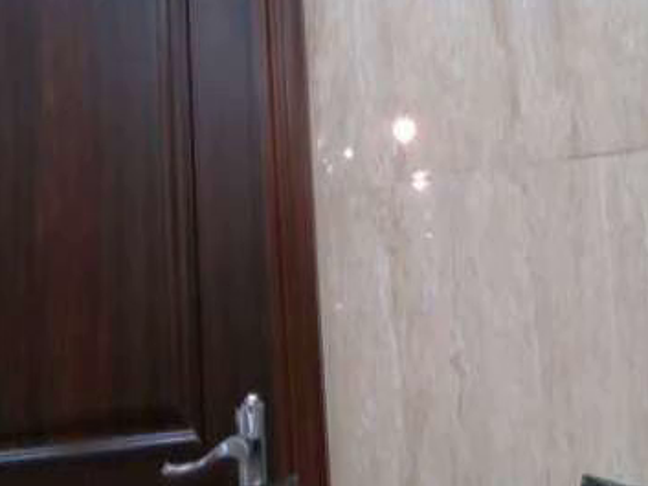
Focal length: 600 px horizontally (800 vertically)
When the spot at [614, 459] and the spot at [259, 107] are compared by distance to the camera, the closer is the spot at [614, 459].
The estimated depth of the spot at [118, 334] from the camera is 86.9 cm.
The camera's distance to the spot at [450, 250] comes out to 67.9 cm.
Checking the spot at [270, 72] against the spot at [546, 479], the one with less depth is the spot at [546, 479].
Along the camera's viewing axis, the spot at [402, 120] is 71.1 cm out.
